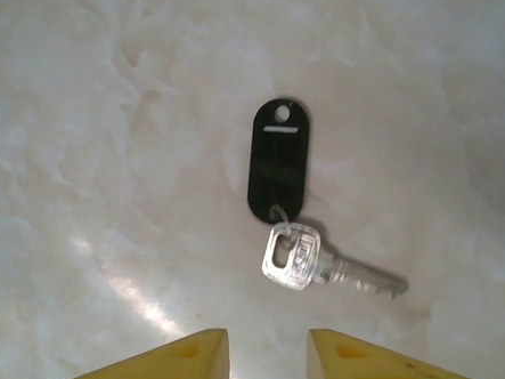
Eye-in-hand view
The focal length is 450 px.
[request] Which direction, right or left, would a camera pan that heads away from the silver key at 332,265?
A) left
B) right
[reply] A)
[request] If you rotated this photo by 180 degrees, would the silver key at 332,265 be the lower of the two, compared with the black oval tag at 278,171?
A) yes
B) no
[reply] B)
